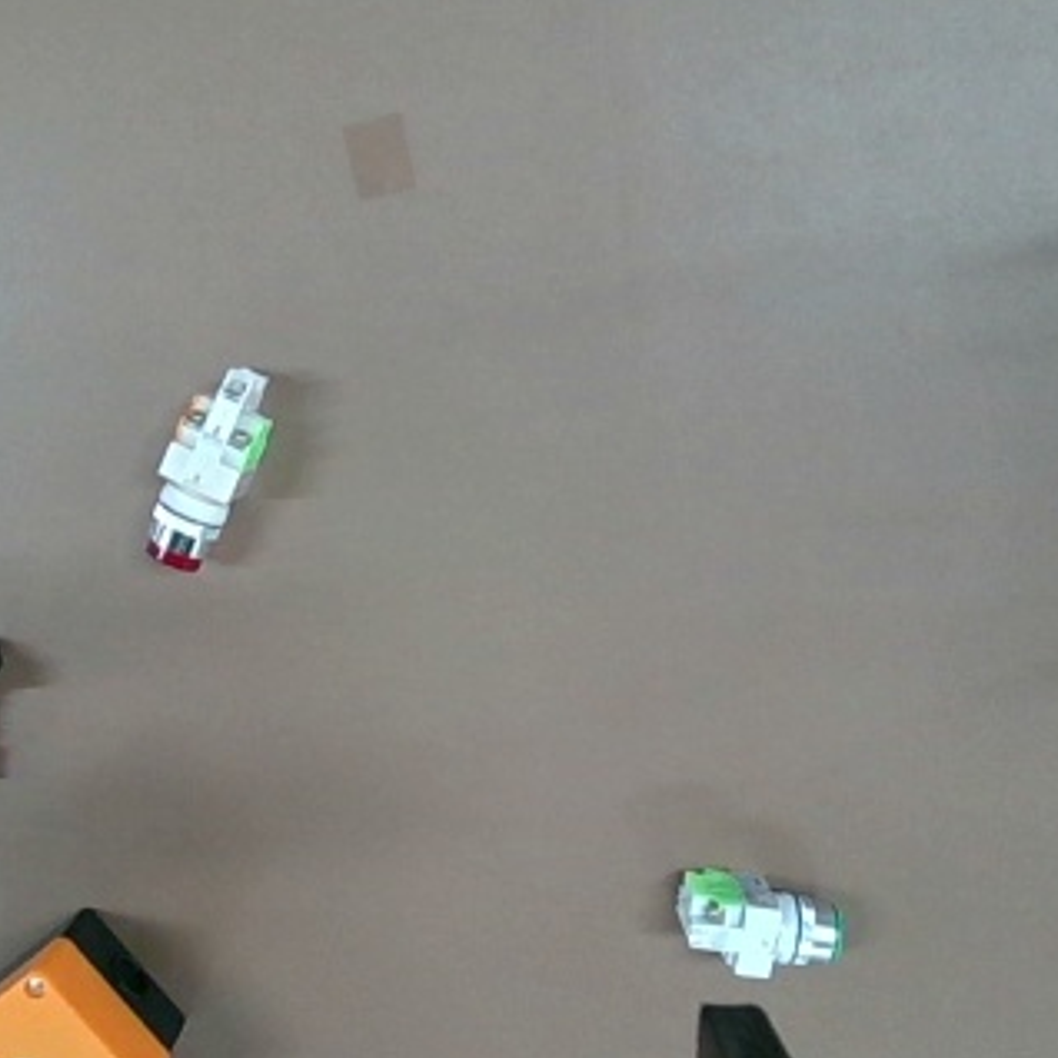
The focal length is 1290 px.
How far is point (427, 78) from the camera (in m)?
0.502
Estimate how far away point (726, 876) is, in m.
0.539
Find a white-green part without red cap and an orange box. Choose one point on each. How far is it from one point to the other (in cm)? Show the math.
White-green part without red cap: pixel (740, 919), depth: about 51.1 cm
Orange box: pixel (58, 1053), depth: about 51.3 cm
Gap across the image: about 27.7 cm
Depth gap = 51.3 - 51.1 = 0.2 cm
Total distance = sqrt(gap across the image^2 + depth gap^2) = sqrt(27.7^2 + 0.2^2) = 27.7 cm
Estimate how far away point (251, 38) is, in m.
0.505
